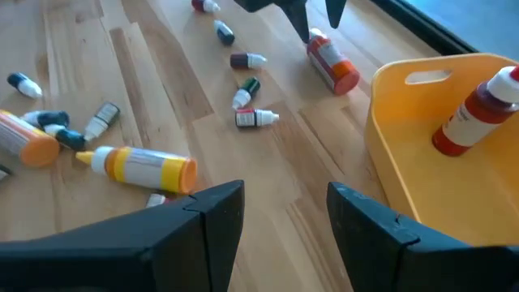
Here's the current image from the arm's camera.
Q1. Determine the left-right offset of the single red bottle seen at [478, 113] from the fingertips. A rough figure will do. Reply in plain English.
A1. Approximately 18 centimetres to the right.

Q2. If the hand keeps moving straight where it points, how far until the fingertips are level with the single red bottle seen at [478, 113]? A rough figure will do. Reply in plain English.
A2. 13 centimetres along the approach axis.

